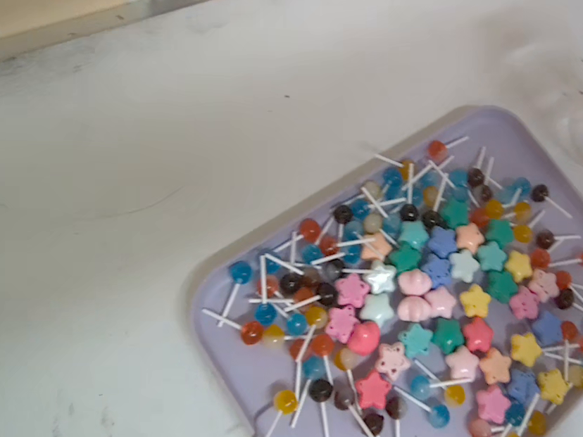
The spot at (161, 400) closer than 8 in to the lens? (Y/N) N.
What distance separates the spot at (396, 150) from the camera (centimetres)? The spot at (396, 150) sits about 38.8 cm away.
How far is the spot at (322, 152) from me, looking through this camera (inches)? Roughly 15.3 in.
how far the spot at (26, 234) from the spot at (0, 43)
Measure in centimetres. Straight line: 15.4 cm.
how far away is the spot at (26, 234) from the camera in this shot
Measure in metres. Somewhere near 0.365 m.
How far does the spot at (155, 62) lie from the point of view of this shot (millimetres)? Around 420 mm.
